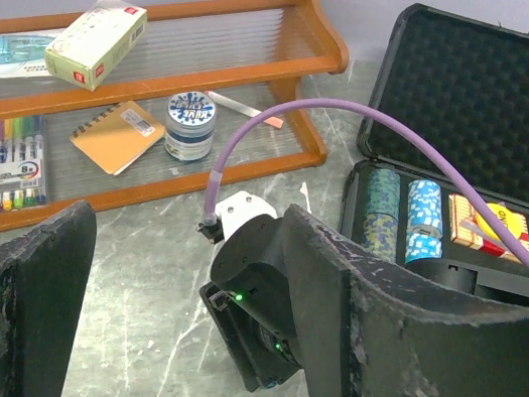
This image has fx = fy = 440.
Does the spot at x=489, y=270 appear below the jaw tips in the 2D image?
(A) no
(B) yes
(B) yes

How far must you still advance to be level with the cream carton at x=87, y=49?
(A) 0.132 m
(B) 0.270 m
(B) 0.270 m

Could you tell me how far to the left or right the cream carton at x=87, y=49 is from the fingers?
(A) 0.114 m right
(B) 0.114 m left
(B) 0.114 m left

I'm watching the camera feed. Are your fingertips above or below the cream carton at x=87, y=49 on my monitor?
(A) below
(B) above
(A) below

